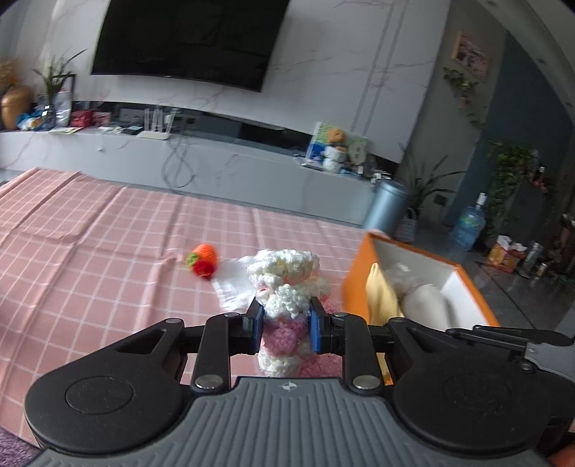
Question: Suppose the planner flips the frame vertically. Which side, right or left, holds the orange box near (446, 274)?
A: right B: left
Answer: A

Question: Suppose a robot must pull the orange box near (446, 274), not push it, so it ends up further off-centre in the image. Which side of the orange box near (446, 274) should the gripper hold, left or right?
A: right B: left
Answer: A

